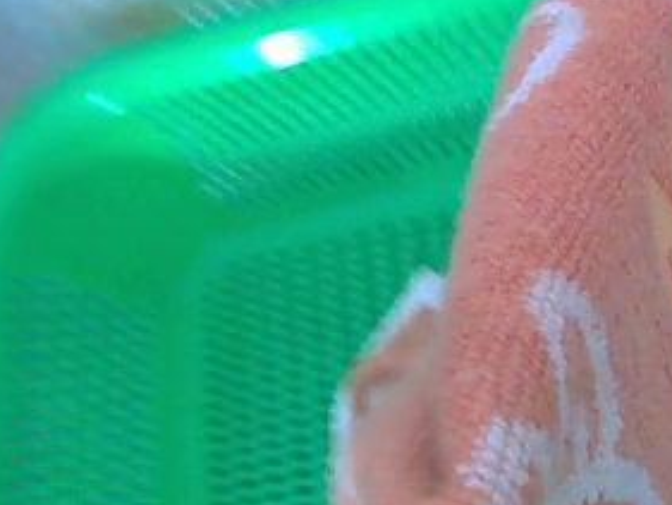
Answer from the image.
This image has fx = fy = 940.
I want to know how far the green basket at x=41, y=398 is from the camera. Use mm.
342 mm
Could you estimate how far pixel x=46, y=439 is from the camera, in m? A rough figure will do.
0.34 m
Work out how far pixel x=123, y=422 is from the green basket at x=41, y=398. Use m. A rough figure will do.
0.04 m
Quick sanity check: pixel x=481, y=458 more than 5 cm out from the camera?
Yep
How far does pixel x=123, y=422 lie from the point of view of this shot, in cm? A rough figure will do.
37 cm
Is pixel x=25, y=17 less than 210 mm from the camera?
Nope
